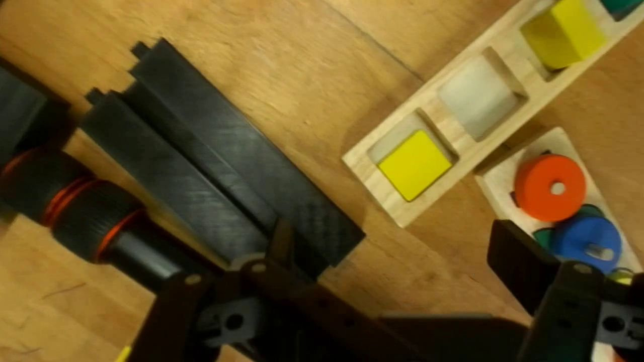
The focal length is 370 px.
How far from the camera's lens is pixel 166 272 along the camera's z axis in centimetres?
18.0

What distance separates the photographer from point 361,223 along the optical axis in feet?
0.73

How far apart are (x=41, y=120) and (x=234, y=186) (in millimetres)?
97

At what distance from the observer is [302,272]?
0.691 ft

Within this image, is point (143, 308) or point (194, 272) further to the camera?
point (143, 308)

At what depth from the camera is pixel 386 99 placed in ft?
0.71

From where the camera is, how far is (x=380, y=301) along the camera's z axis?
0.23 metres

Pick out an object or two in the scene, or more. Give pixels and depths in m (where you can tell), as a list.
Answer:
- taller yellow block (563, 35): 0.190 m
- flat yellow block (415, 166): 0.207 m
- red ring (551, 188)
- wooden tray (453, 126): 0.203 m

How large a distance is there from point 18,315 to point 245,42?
0.20m

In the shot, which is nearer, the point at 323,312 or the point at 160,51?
the point at 323,312

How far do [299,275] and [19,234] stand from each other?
0.16m

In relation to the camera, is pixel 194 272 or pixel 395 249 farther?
pixel 395 249

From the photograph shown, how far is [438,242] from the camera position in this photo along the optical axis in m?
0.23

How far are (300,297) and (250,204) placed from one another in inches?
4.73

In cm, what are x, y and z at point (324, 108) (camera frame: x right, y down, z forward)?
(0.1, -4.3, 21.4)

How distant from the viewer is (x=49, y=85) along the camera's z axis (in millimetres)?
204

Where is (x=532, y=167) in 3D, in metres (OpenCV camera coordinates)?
(0.115, -0.008, 0.203)

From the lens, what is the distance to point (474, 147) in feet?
0.67
